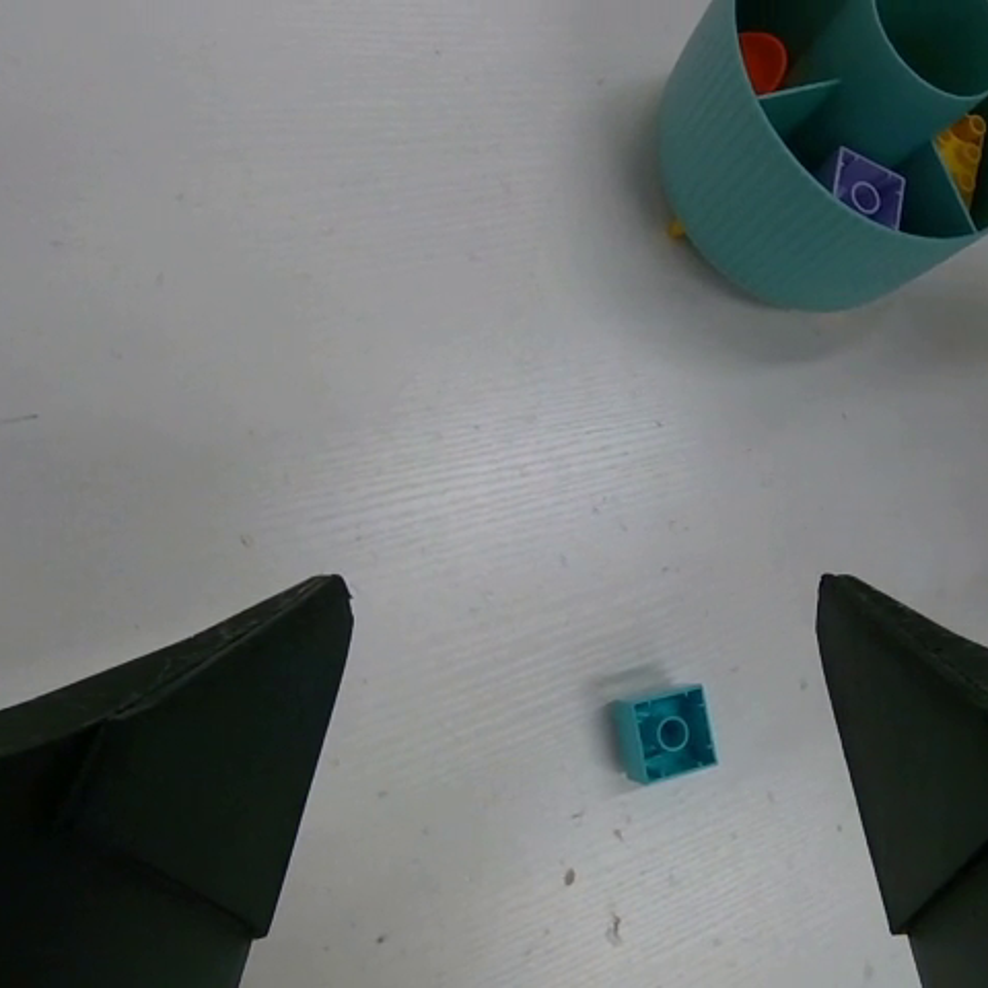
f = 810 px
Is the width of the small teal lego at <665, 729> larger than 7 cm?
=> no
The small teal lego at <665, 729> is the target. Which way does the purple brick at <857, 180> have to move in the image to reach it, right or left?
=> left
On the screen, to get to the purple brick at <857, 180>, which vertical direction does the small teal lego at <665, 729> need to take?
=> up
